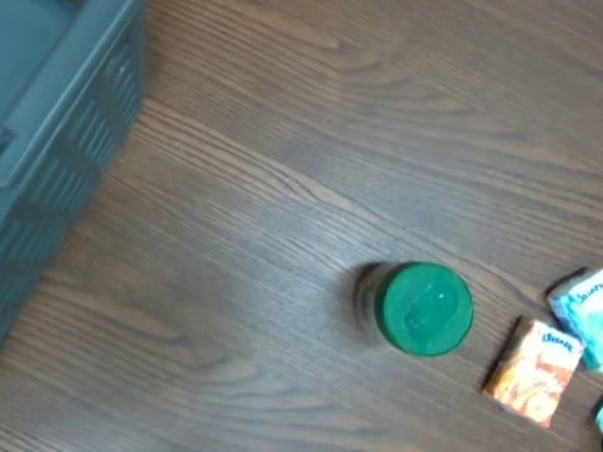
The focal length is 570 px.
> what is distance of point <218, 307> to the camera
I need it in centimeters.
47
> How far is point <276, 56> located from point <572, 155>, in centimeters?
28
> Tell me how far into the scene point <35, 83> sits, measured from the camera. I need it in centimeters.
21
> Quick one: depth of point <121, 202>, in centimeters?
46
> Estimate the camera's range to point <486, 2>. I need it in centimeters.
52
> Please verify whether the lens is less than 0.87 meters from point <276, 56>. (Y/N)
Y
